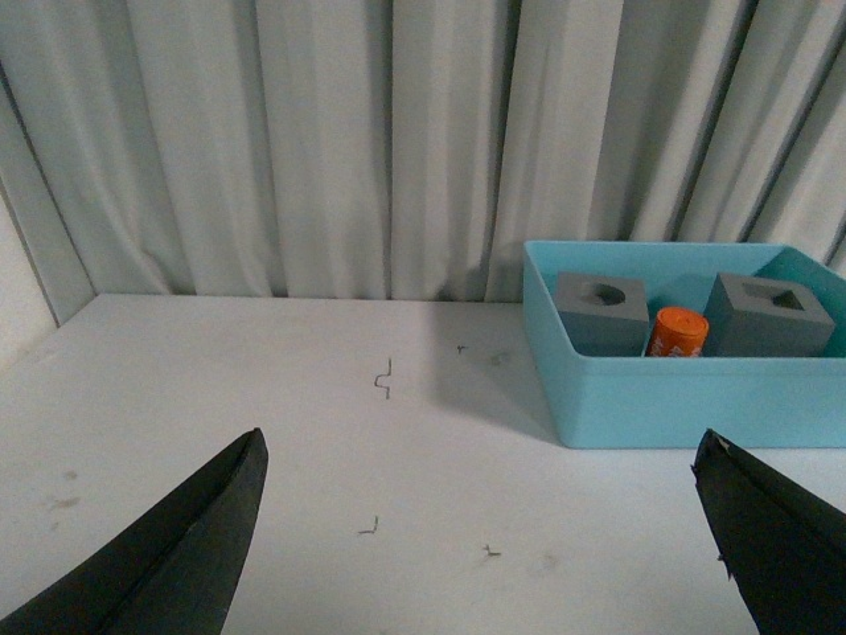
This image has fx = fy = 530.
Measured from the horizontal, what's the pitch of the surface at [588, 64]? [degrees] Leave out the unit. 85
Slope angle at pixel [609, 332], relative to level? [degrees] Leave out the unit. 87
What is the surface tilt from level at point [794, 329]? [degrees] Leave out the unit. 88
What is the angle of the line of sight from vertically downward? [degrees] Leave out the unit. 59
